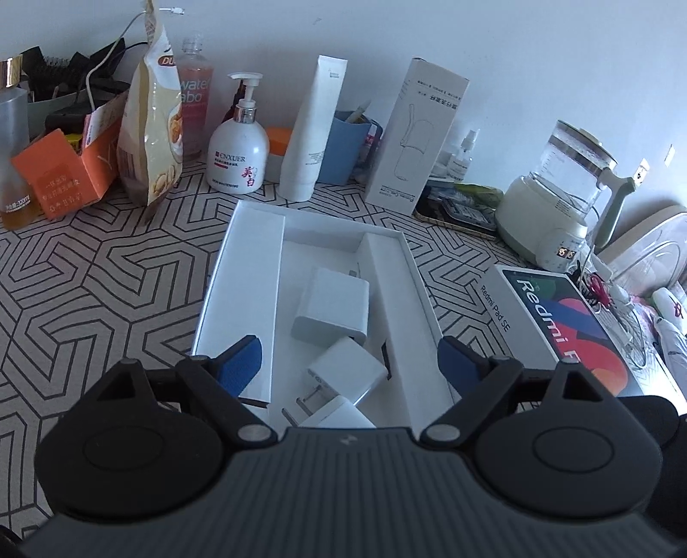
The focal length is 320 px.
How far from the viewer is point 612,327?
380mm

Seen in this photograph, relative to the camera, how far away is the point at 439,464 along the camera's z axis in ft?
0.162

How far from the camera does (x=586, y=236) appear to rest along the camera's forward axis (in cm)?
42.2

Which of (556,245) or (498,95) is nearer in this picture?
(556,245)

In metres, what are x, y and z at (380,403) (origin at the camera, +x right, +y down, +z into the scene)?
(0.023, 0.096, 0.208)

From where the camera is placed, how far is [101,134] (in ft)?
0.771

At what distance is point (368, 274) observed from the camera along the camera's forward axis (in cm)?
28.6

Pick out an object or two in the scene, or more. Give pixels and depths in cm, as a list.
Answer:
- white box [215, 301]: 19.7 cm
- chargers [331, 307]: 23.0 cm

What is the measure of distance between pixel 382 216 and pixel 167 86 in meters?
0.308

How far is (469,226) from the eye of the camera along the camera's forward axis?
0.480 m

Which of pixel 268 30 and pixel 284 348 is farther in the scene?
pixel 268 30

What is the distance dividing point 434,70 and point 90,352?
43.8cm

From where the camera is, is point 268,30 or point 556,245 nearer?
point 268,30

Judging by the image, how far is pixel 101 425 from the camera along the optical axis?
1.86 inches

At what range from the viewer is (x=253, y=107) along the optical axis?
1.062 feet

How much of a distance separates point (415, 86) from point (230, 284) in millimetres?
310

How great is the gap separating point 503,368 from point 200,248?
26.8cm

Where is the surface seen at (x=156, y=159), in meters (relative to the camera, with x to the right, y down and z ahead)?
(-0.175, -0.096, 0.244)
